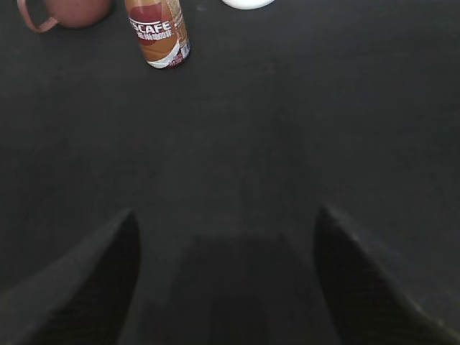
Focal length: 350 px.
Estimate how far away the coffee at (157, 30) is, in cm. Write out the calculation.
Actual size ≈ 4.4 cm
Opposite edges: (137, 36), (184, 24)
Size in pixels = √((184 - 137)² + (36 - 24)²) = 49 px
Depth = focal length × actual size / size in pixels = 350 × 4.4 / 49 = 31.4 cm
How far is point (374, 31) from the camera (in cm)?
35.1
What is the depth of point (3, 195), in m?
0.291
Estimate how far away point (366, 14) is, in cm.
36.7
